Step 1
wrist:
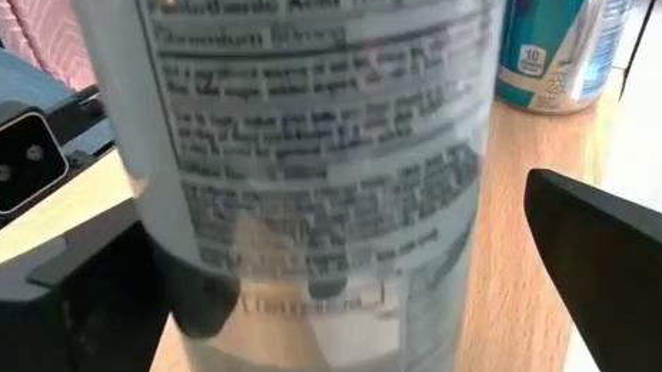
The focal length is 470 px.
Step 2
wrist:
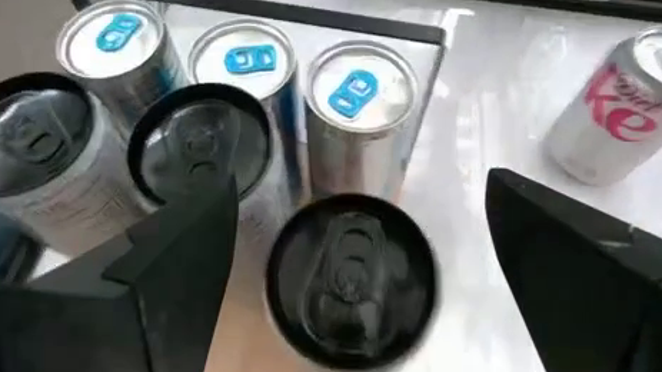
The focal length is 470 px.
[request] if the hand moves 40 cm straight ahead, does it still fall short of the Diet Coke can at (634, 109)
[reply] no
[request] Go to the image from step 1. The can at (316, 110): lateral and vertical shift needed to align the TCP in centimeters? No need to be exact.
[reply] left: 1 cm, up: 4 cm
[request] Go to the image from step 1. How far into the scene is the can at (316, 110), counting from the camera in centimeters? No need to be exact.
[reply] roughly 5 cm
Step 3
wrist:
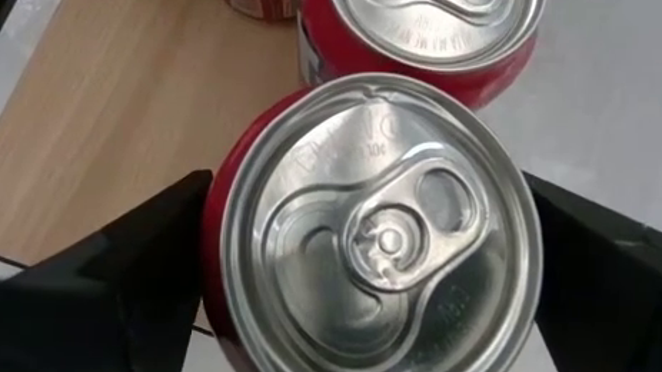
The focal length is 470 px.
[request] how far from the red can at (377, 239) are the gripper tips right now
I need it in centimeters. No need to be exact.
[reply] roughly 3 cm
